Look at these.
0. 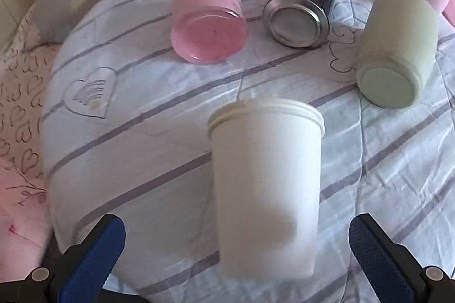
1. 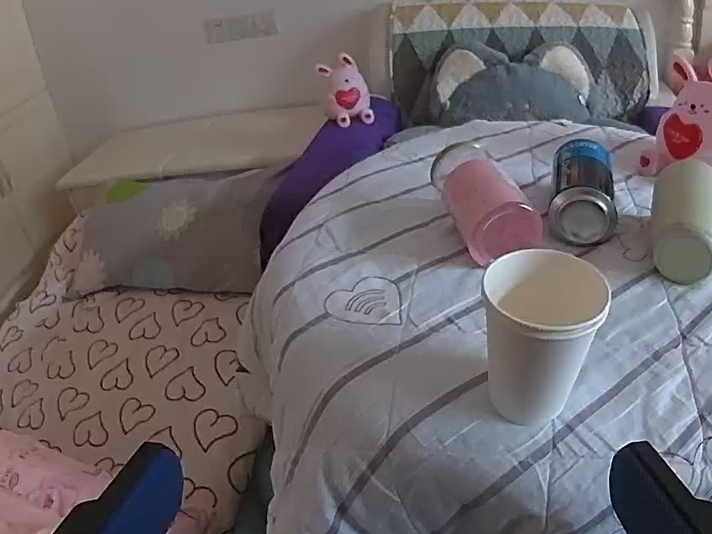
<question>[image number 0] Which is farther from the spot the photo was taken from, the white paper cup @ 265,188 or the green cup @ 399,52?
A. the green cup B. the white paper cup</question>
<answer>A</answer>
